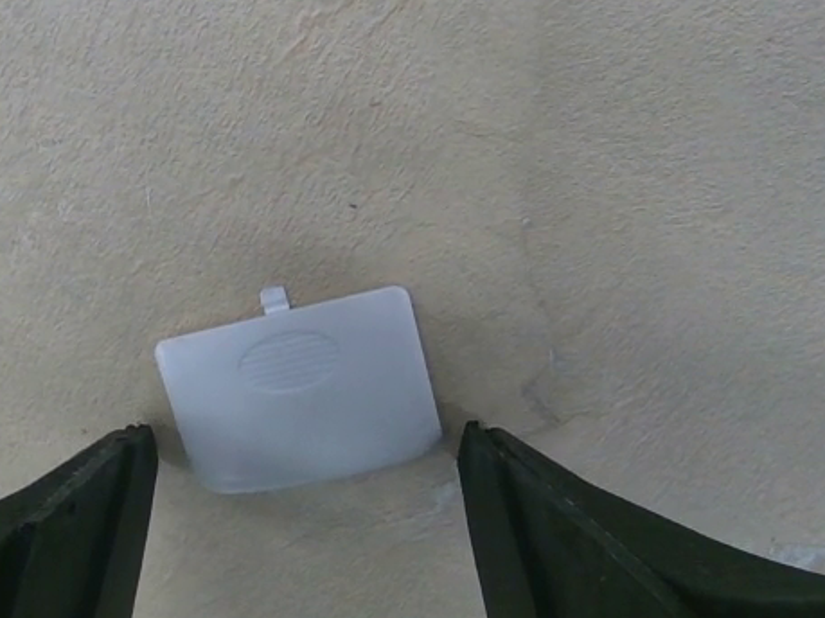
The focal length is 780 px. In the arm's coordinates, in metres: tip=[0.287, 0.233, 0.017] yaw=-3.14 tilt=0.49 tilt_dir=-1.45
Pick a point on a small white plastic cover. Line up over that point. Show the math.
Small white plastic cover: pixel (295, 383)
Going straight down, the gripper lands at: (308, 423)
Gap right in the image ≈ -0.003 m
Gap up in the image ≈ 0.009 m
Image right, in the arm's axes = (cos(yaw), sin(yaw)) = (cos(-3.14), sin(-3.14)) = (-1.000, -0.002)
Image up, in the arm's axes = (-sin(yaw), cos(yaw)) = (0.002, -1.000)
Move = gap right × image right + gap up × image up = -0.003 × (-1.000, -0.002) + 0.009 × (0.002, -1.000) = (0.003, -0.009) m
Goal = tip + move = (0.287, 0.233) + (0.003, -0.009) = (0.290, 0.224) m
Distance to move = √(0.003² + (-0.009)²) = 0.009 m
Lined up to begin with (within 0.02 m)? 0.009 < 0.02, so yes
